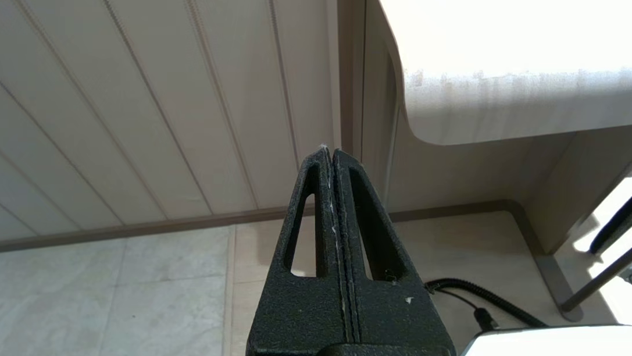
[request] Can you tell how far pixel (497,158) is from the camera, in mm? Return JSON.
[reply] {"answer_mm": 937}
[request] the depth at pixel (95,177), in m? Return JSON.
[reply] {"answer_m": 1.021}
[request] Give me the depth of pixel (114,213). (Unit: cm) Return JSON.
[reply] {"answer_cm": 118.6}
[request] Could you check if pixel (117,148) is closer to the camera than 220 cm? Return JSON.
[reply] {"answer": true}
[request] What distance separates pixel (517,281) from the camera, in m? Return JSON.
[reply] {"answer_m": 0.972}
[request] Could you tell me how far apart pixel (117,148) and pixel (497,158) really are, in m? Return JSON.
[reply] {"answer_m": 0.943}
